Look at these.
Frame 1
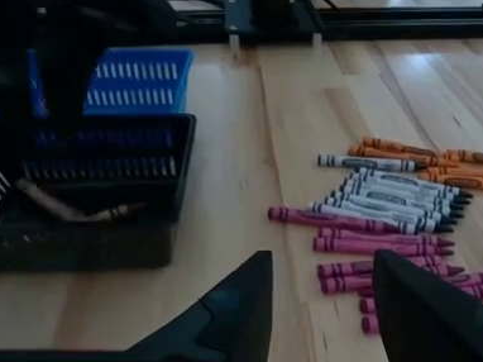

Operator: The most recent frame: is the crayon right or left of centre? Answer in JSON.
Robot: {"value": "right"}
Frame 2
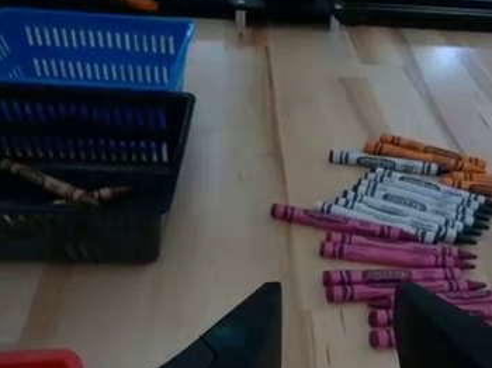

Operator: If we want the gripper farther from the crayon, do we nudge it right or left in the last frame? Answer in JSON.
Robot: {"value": "left"}
